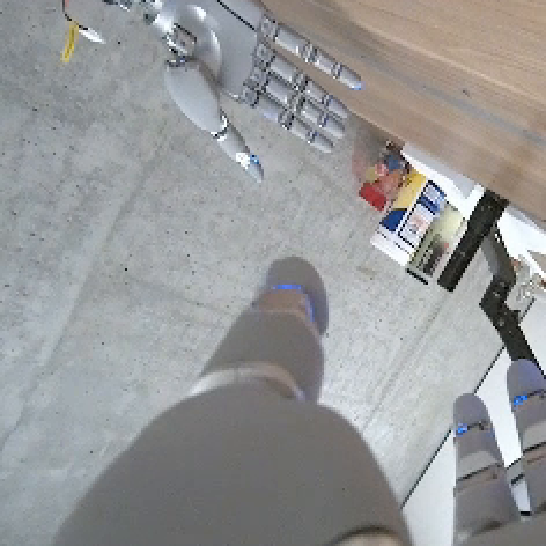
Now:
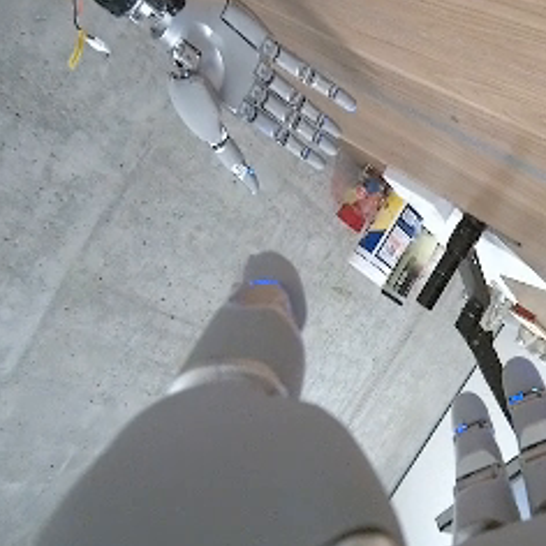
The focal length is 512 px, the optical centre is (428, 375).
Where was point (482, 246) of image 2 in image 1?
[506, 222]
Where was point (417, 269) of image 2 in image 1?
[442, 246]
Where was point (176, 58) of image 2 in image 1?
[171, 45]
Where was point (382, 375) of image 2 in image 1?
[411, 354]
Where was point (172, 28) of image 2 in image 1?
[163, 13]
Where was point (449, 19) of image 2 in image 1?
out of view
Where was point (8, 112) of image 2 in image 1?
[25, 107]
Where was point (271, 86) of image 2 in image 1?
[272, 68]
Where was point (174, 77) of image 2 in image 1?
[170, 65]
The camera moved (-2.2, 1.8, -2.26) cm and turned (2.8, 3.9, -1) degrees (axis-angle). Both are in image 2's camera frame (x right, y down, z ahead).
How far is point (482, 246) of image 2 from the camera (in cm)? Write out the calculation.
In image 1: (506, 222)
Lens distortion: small, but non-square pixels can throw off triangulation
Estimated depth ≈ 108.7 cm
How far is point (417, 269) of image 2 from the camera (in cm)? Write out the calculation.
In image 1: (442, 246)
Lens distortion: small, but non-square pixels can throw off triangulation
Estimated depth ≈ 139.4 cm
